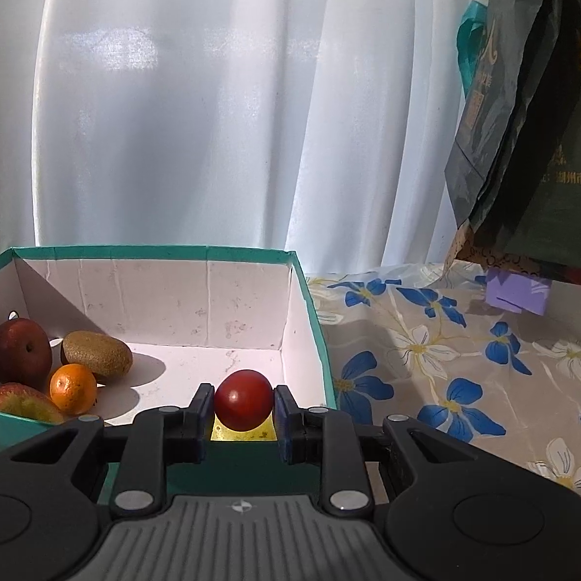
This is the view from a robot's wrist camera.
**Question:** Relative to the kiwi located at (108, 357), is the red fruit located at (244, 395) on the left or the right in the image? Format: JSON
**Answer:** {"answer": "right"}

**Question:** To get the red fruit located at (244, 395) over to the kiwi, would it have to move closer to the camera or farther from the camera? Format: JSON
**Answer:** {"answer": "farther"}

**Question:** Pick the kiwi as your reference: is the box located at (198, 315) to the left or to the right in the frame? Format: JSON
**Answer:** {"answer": "right"}

